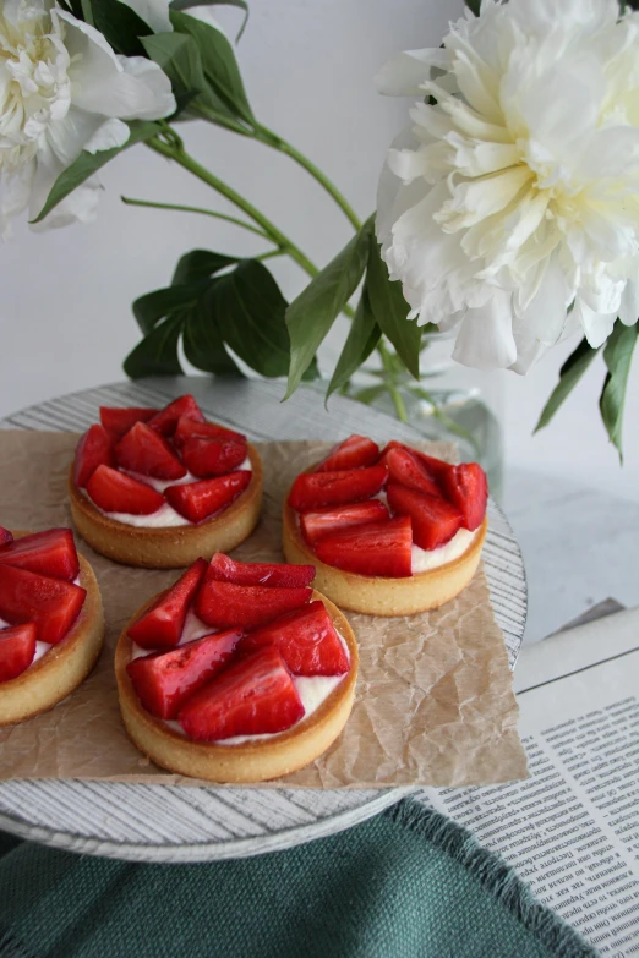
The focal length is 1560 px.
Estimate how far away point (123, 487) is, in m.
0.672
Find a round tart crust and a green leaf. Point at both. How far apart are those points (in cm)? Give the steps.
Round tart crust: at (245, 753), depth ≈ 56.3 cm
Green leaf: at (323, 304), depth ≈ 60.7 cm
Difference in the image plane ≈ 17.0 cm
Depth difference = 60.7 − 56.3 = 4.4 cm
Straight-line distance = √(difference in the image plane² + depth difference²) = √(17.0² + 4.4²) = 17.6 cm
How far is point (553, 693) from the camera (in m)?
0.697
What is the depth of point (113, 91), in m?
0.596
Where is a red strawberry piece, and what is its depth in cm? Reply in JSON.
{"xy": [244, 700], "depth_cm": 56.2}
